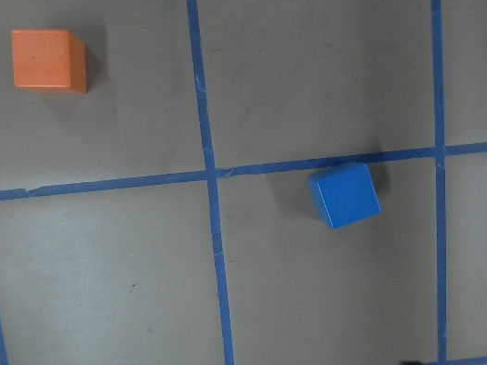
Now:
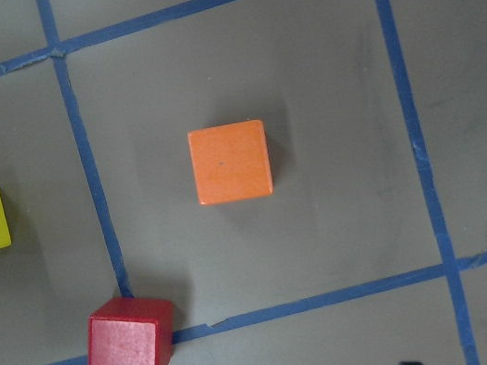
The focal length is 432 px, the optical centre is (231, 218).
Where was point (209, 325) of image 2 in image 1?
[27, 190]
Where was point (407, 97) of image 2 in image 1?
[196, 41]
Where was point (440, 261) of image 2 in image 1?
[203, 168]
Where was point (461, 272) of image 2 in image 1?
[218, 179]
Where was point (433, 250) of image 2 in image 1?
[200, 159]
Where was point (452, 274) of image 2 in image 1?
[211, 179]
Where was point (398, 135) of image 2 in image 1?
[186, 68]
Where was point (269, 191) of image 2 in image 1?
[69, 87]
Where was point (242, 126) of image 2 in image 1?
[52, 32]
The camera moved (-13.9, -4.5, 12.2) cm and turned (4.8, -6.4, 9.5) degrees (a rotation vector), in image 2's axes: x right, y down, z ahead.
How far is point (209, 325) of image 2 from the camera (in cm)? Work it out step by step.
In image 1: (27, 190)
Lens distortion: small
With the camera's turn undone = (27, 190) rotated by (-4.8, 6.4, -9.5) degrees = (84, 255)
Disparity in x = 84 - 209 = -125 px
Pixels from centre = 84 - 231 = -147 px
Depth = (focal length * move right - pixels from centre * move ahead) / disparity = (432 * (-13.9) - (-147) * 12.2) / (-125) = (-6004.8 - (-1793.4)) / (-125) = -4211.4 / (-125) = 33.7 cm
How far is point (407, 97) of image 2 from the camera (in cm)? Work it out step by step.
In image 1: (196, 41)
Lens distortion: small
With the camera's turn undone = (196, 41) rotated by (-4.8, 6.4, -9.5) degrees = (220, 87)
Disparity in x = 220 - 407 = -187 px
Pixels from centre = 220 - 231 = -11 px
Depth = (focal length * move right - pixels from centre * move ahead) / disparity = (432 * (-13.9) - (-11) * 12.2) / (-187) = (-6004.8 - (-134.2)) / (-187) = -5870.6 / (-187) = 31.4 cm
